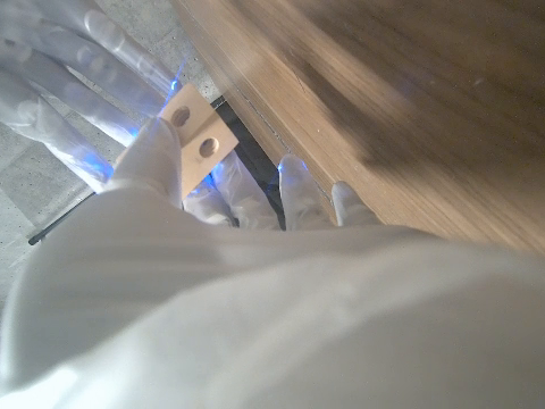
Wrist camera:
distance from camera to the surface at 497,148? approximately 9.8cm
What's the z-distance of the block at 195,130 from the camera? approximately 12.6cm
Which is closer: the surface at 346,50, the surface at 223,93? the surface at 346,50
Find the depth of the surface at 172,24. approximately 73.0cm
